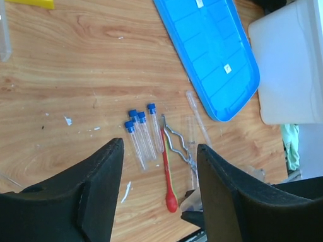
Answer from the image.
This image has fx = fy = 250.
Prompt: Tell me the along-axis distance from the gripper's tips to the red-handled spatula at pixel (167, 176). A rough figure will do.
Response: 11 cm

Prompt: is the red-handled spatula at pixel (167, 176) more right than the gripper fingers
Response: Yes

